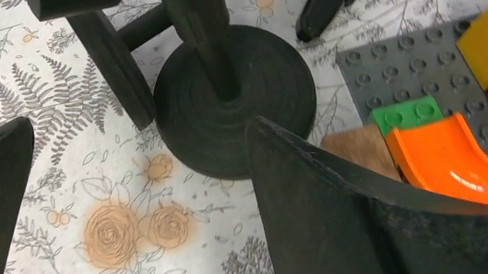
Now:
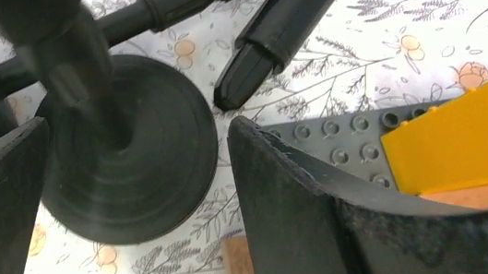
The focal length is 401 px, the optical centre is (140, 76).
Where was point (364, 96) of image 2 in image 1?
[437, 13]
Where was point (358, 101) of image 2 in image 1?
[431, 18]
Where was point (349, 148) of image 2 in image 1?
[426, 56]
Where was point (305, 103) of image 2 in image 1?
[381, 28]
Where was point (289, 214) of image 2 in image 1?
on the gripper
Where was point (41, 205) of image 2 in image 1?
[166, 139]
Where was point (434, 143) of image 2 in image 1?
out of view
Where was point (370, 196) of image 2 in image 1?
on the gripper
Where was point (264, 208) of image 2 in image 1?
on the gripper
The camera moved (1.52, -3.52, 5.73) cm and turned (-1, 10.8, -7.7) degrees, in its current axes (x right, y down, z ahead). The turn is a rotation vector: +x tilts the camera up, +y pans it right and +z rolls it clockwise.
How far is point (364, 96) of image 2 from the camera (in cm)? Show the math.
Same point in image 1: (437, 13)
Lens distortion: small
Corrected for the turn = (437, 13) rotated by (1, -10.8, 7.7) degrees = (339, 44)
Disparity in y = 44 - 96 = -52 px
Pixels from centre = 44 - 76 = -32 px
Depth = (focal length * move down - pixels from centre * move ahead) / disparity = (401 * (-3.52) - (-32) * 5.73) / (-52) = (-1411.52 - (-183.36)) / (-52) = -1228.16 / (-52) = 23.6 cm
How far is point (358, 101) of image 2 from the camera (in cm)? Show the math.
Same point in image 1: (431, 18)
Lens distortion: small
Corrected for the turn = (431, 18) rotated by (1, -10.8, 7.7) degrees = (334, 48)
Disparity in y = 48 - 101 = -53 px
Pixels from centre = 48 - 76 = -28 px
Depth = (focal length * move down - pixels from centre * move ahead) / disparity = (401 * (-3.52) - (-28) * 5.73) / (-53) = (-1411.52 - (-160.44)) / (-53) = -1251.08 / (-53) = 23.6 cm
